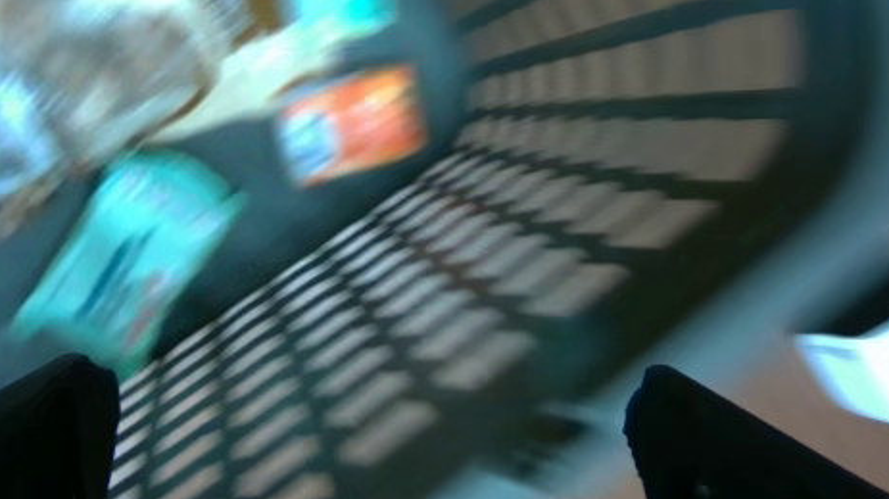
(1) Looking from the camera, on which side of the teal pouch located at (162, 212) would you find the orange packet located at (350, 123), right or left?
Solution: right
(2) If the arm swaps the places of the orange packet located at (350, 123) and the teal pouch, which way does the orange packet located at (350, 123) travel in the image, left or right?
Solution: left
